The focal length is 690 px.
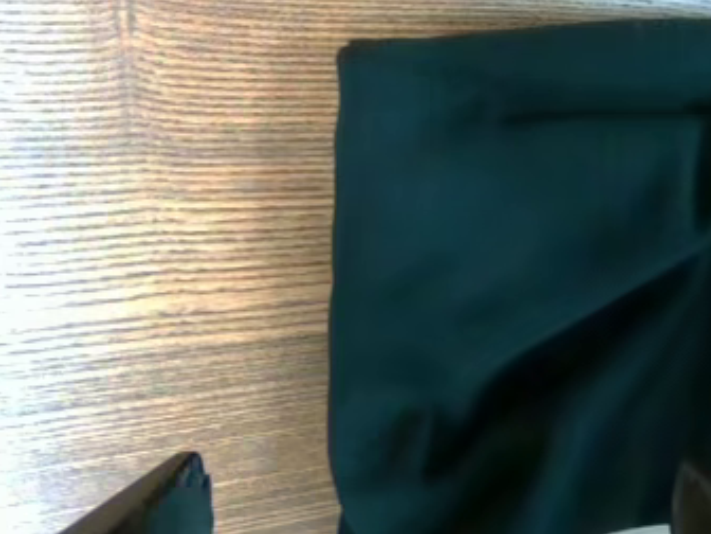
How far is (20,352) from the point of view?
7.49 inches

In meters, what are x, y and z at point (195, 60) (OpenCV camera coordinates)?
(-0.039, -0.052, 0.177)

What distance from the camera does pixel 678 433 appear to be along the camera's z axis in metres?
0.23

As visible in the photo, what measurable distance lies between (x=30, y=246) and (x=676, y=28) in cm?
19.1

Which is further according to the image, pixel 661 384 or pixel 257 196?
pixel 661 384

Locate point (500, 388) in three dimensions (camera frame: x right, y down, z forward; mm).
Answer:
(47, 39, 218)

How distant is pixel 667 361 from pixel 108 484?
0.594ft

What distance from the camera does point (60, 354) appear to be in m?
0.19

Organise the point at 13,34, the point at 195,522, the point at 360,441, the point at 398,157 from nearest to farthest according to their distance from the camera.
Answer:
the point at 195,522, the point at 13,34, the point at 398,157, the point at 360,441

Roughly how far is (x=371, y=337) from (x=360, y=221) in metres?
0.04

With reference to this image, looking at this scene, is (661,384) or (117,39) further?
(661,384)

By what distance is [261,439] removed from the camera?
0.699 feet

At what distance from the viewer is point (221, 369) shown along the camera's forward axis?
0.668 feet

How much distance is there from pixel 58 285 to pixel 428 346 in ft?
0.33

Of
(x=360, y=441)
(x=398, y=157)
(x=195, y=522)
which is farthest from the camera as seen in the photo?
(x=360, y=441)

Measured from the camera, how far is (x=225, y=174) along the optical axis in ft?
0.61

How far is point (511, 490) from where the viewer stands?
0.717ft

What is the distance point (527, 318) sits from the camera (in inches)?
8.34

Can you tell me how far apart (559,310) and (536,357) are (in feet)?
0.06

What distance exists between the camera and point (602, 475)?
0.742 ft

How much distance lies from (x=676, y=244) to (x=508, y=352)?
0.07m

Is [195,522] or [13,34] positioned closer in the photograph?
[195,522]

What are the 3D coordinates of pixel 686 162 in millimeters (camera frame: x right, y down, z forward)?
(107, -34, 209)
